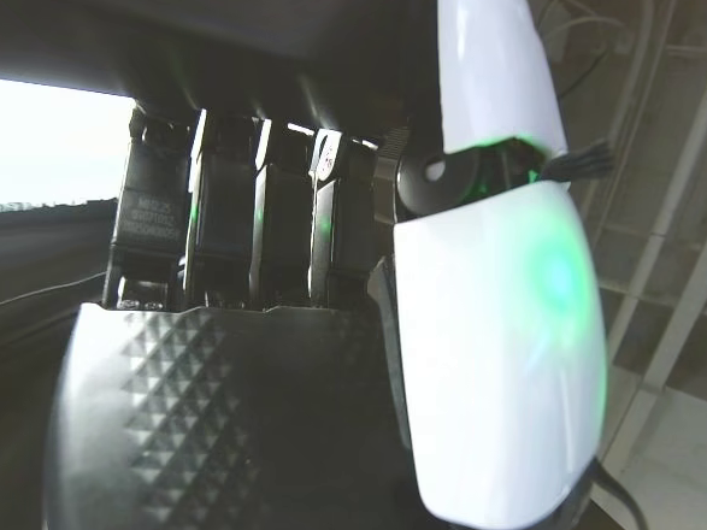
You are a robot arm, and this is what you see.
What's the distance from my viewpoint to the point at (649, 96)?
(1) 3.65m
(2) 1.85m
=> (2) 1.85m
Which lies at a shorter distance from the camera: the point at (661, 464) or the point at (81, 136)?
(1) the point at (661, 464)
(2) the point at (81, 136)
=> (2) the point at (81, 136)
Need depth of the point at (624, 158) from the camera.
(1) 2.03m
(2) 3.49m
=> (1) 2.03m
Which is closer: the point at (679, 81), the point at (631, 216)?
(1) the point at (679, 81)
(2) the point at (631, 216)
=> (1) the point at (679, 81)
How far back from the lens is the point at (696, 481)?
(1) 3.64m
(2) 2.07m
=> (2) 2.07m
